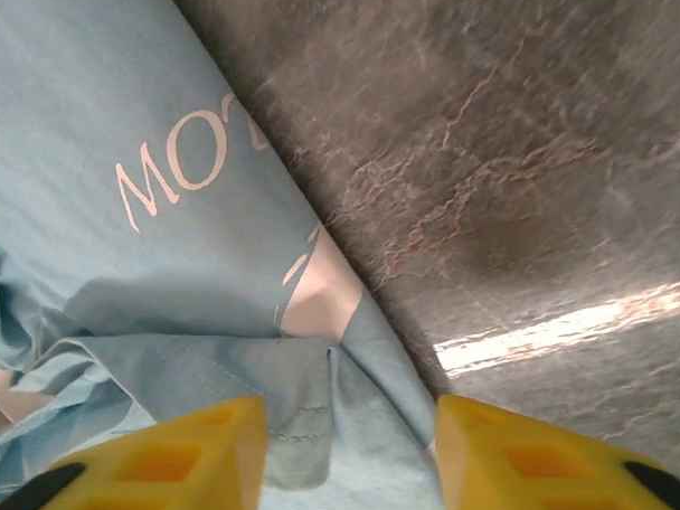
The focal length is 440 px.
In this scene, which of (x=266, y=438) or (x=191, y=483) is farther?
(x=266, y=438)

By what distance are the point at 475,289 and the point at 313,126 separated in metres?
0.054

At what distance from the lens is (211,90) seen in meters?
0.094

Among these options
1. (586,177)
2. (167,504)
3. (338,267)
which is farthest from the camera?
(338,267)

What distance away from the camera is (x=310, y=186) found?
0.354 feet

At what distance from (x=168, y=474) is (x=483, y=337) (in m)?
0.077

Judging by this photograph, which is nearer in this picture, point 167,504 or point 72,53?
point 167,504

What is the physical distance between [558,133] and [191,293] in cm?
9.7

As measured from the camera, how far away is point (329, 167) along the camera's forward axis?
0.339 ft

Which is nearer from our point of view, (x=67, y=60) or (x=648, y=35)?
(x=648, y=35)

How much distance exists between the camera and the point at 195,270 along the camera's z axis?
11.6 cm

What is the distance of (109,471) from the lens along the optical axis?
6.3cm

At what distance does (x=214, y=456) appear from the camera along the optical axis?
6.6 cm

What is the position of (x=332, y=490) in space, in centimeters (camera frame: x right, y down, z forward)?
(-0.2, 7.5, 13.8)

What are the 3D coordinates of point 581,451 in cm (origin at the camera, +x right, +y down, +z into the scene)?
(3.7, 3.0, 6.6)

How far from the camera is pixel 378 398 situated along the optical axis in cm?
11.7

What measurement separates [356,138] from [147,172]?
2.01 inches

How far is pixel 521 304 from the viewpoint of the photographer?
10.3 cm

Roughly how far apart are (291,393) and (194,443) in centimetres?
4.6

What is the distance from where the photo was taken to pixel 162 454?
71 mm

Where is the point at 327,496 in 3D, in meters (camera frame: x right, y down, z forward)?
(-0.004, 0.078, 0.141)

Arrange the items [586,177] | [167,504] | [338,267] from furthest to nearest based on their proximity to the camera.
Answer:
[338,267] > [586,177] > [167,504]

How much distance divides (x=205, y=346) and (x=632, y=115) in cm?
11.4
